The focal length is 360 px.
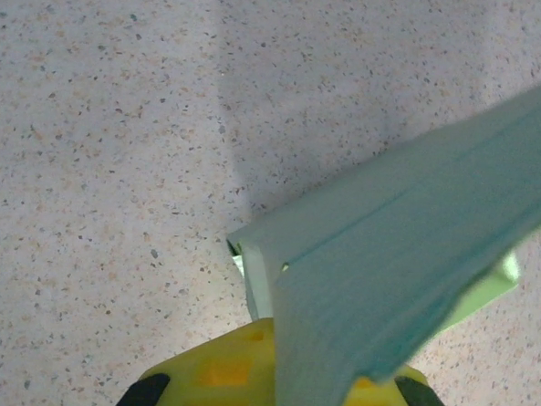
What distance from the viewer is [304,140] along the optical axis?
0.767ft

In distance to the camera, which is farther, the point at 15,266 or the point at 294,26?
the point at 294,26

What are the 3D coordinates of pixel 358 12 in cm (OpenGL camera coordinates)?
(6.2, 13.4, -24.7)

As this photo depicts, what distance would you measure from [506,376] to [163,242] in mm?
268

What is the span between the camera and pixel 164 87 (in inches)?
8.51

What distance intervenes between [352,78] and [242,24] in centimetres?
8.2

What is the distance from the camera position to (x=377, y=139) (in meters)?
0.245

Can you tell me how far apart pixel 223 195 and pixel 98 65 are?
0.347 feet

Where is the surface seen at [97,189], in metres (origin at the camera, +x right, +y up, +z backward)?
(-0.100, 0.008, -0.205)

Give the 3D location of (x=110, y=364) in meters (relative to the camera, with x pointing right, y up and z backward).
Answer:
(-0.091, -0.092, -0.202)

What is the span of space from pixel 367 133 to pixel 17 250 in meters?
0.224

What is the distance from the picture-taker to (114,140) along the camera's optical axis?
20.8cm

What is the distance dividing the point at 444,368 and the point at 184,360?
0.806ft

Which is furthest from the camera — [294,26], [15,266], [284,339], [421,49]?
[421,49]

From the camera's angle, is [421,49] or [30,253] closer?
[30,253]

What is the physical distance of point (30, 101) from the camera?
200mm

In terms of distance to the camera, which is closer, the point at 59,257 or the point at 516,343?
the point at 59,257

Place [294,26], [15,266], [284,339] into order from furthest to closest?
1. [294,26]
2. [15,266]
3. [284,339]

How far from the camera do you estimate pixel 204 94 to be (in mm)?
221

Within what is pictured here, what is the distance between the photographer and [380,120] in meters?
0.247

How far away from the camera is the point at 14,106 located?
0.650 feet

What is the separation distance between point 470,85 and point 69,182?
0.283 m

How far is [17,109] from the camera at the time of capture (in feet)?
0.651
